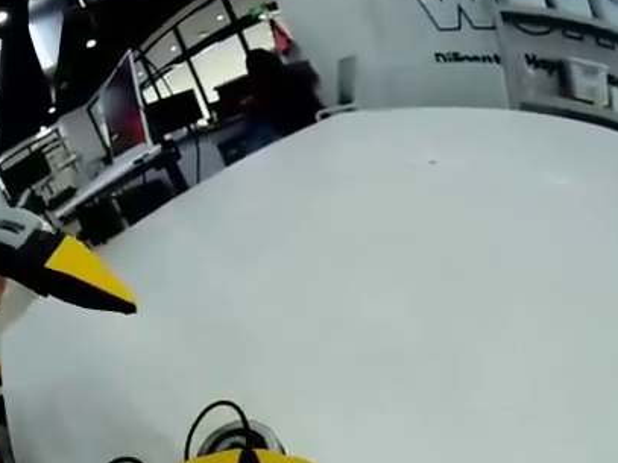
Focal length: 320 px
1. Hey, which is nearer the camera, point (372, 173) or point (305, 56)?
point (372, 173)
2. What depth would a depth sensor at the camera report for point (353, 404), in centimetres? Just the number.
15.2
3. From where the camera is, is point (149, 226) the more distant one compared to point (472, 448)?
Yes
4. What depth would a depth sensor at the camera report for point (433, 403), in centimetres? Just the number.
14.1
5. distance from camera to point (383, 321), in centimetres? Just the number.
20.4
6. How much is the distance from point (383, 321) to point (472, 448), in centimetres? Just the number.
10.4
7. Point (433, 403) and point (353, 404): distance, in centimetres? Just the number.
4.4
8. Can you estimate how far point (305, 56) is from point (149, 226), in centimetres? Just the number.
203.4
